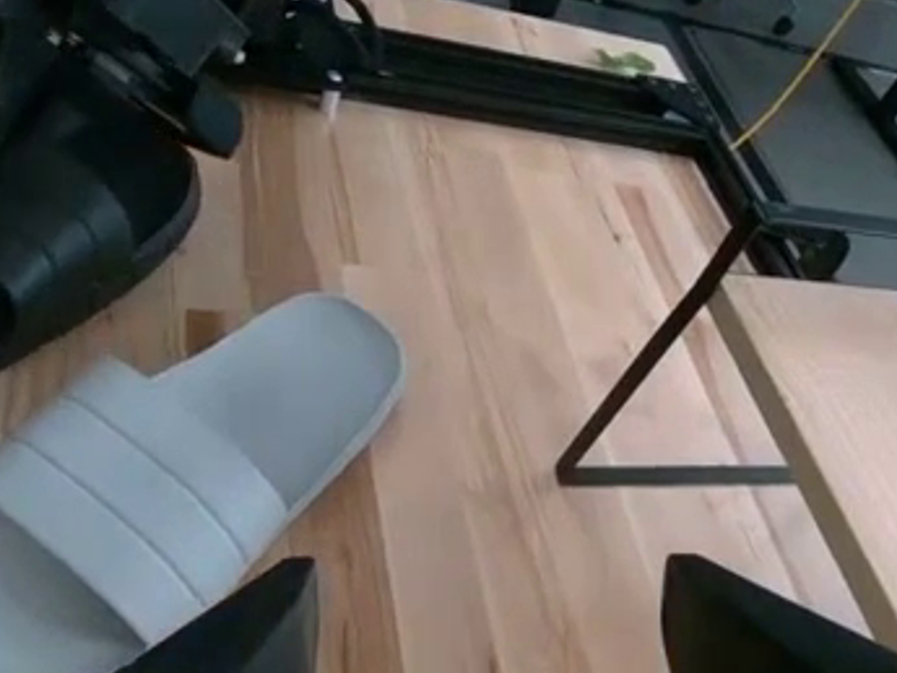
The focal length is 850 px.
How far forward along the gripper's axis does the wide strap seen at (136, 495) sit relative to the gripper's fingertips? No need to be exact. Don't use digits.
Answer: eighteen centimetres
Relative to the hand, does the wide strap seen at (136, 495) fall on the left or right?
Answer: left
